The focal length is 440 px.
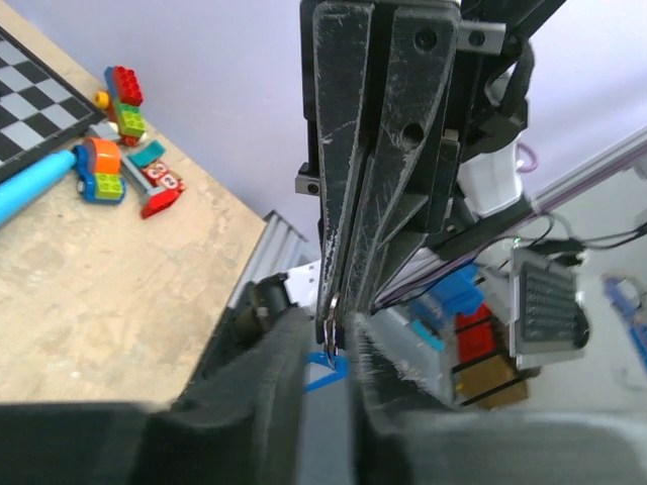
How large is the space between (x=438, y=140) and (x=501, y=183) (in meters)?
0.303

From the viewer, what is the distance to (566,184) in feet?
2.385

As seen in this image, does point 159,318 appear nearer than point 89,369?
No

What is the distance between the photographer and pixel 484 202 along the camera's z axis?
47.3 cm

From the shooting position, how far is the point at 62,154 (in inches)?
24.51

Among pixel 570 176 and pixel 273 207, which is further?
pixel 273 207

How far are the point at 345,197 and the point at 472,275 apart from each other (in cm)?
108.2

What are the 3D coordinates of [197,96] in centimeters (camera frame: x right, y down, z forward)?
(-22.2, -25.9, 78.5)

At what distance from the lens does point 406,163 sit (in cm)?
15.8

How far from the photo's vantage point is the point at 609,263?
285.7cm

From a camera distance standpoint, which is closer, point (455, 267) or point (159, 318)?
point (159, 318)

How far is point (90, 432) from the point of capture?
3.2 cm

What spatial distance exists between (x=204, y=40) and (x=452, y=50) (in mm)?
678

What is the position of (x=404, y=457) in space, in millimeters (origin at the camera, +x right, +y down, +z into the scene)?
(8, 21, 41)

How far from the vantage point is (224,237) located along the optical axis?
0.794 metres

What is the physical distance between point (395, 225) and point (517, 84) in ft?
0.572

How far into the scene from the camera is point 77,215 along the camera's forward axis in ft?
2.026
